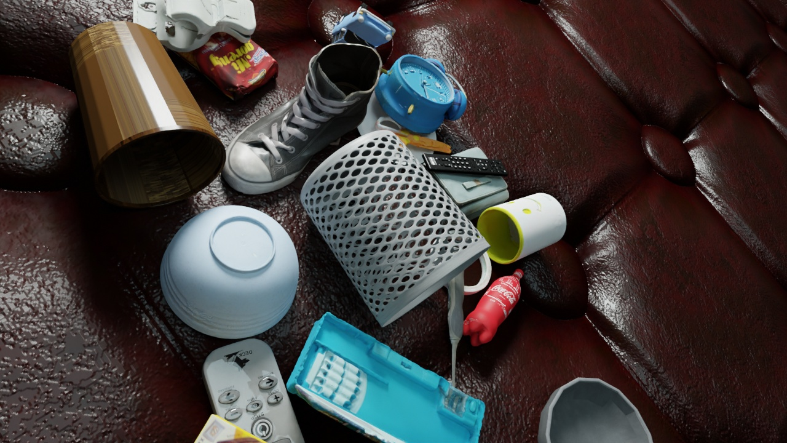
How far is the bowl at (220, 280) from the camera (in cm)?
60.1
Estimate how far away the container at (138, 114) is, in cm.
61.3
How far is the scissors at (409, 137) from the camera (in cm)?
83.5
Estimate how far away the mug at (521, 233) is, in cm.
81.7
